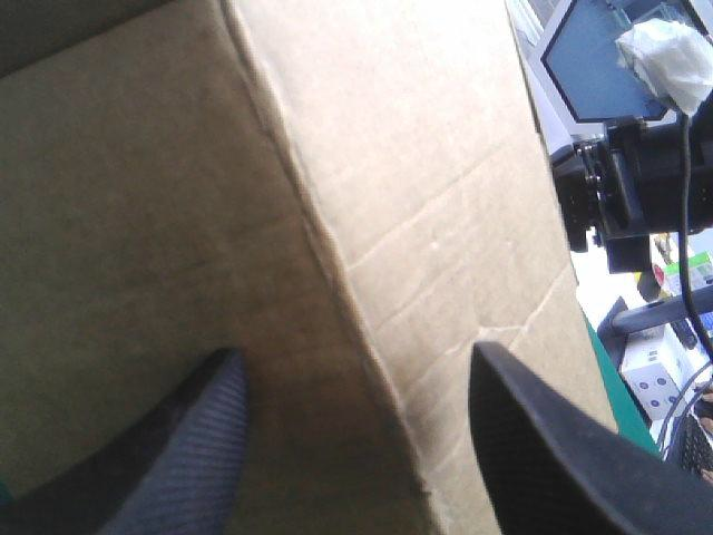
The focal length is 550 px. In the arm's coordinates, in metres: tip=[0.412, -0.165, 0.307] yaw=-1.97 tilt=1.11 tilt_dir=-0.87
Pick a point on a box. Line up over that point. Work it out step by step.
Box: at (368, 280)
Going straight down, the gripper lands at: (359, 384)
Gap right in the picture: about -0.009 m
Gap up in the picture: about 0.017 m
Picture right, in the arm's axes = (cos(yaw), sin(yaw)) = (cos(-1.97), sin(-1.97)) = (-0.389, -0.921)
Picture up, in the arm's axes = (-sin(yaw), cos(yaw)) = (0.921, -0.389)
Move = gap right * picture right + gap up * picture up = -0.009 * (-0.389, -0.921) + 0.017 * (0.921, -0.389) = (0.019, 0.002) m
New position = tip + move = (0.412, -0.165) + (0.019, 0.002) = (0.431, -0.163) m
Length of the move = sqrt(0.019^2 + 0.002^2) = 0.019 m
Lined up to begin with (within 0.02 m)? 0.019 < 0.02, so yes
